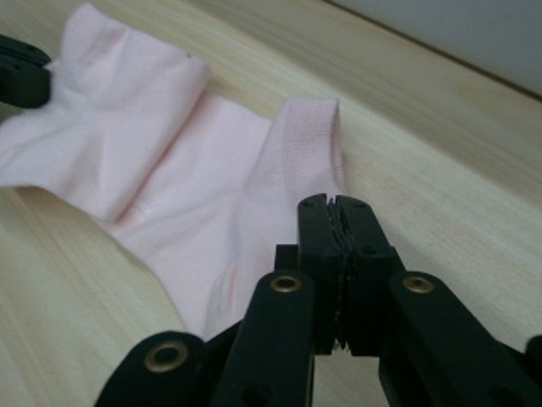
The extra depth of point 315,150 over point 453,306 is 6 centimeters.
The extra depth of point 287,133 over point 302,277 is 5 centimeters.
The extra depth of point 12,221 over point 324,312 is 10 centimeters.
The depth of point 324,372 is 12 centimeters.
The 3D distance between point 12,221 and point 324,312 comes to 16 centimeters.
